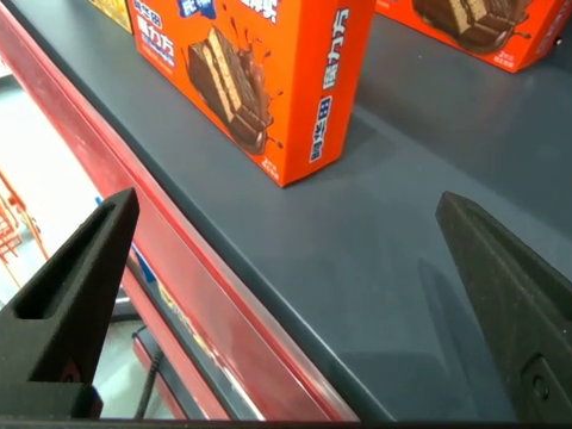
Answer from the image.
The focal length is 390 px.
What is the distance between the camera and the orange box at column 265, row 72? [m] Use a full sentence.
The orange box at column 265, row 72 sits 0.185 metres from the camera.
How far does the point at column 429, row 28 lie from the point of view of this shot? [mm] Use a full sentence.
The point at column 429, row 28 is at a depth of 338 millimetres.
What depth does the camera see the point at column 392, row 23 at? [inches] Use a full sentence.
The point at column 392, row 23 is at a depth of 13.5 inches.
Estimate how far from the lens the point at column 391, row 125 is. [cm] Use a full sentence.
From where the picture was taken, the point at column 391, row 125 is about 25.7 centimetres away.
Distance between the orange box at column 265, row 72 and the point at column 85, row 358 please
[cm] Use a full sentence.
The real-world distance between the orange box at column 265, row 72 and the point at column 85, row 358 is approximately 14.8 centimetres.
